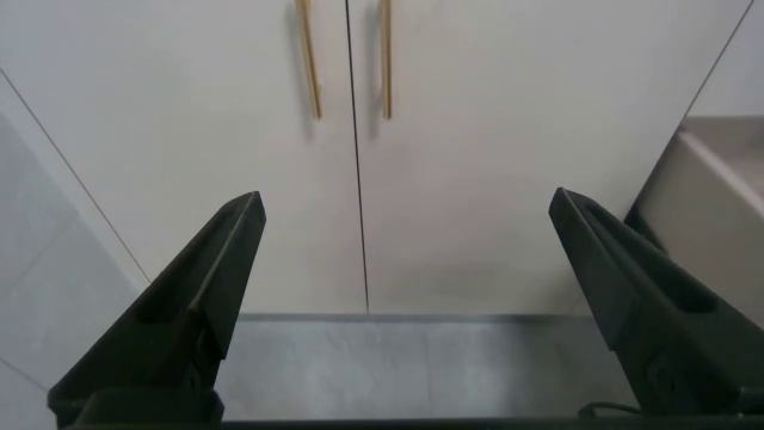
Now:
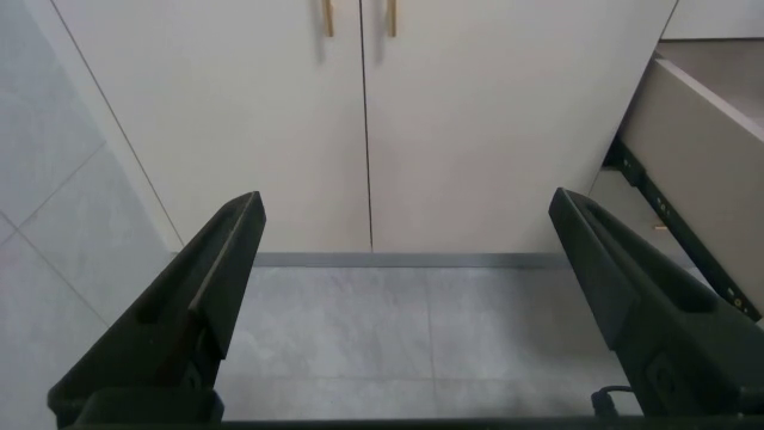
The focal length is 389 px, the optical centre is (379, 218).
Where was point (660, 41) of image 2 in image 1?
[687, 115]
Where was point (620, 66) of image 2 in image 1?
[641, 143]
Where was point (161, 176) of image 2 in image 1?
[138, 245]
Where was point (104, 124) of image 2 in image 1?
[73, 197]
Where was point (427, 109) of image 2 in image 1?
[428, 184]
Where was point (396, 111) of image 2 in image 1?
[394, 186]
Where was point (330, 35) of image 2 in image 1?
[318, 116]
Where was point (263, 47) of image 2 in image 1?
[244, 124]
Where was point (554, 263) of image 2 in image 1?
[561, 319]
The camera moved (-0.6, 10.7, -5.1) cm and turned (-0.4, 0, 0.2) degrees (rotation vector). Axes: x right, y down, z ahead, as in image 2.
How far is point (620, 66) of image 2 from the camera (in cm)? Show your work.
Same point in image 1: (641, 143)
Lens distortion: small
Without the rotation = (641, 143) rotated by (0.4, 0, -0.2) degrees = (641, 139)
Parallax in y = 139 - 66 = 73 px
Pixels from centre = 139 - 218 = -79 px
Depth = (focal length × move down - pixels from centre × move ahead) / parallax = (389 × 10.7 - (-79) × (-5.1)) / 73 = (4162.3 - 402.9) / 73 = 3759.4 / 73 = 51.5 cm
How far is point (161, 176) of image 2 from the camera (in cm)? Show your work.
Same point in image 1: (138, 245)
Lens distortion: small
Without the rotation = (138, 245) rotated by (0.4, 0, -0.2) degrees = (138, 243)
Parallax in y = 243 - 176 = 67 px
Pixels from centre = 243 - 218 = 25 px
Depth = (focal length × move down - pixels from centre × move ahead) / parallax = (389 × 10.7 - 25 × (-5.1)) / 67 = (4162.3 - (-127.5)) / 67 = 4289.8 / 67 = 64.0 cm
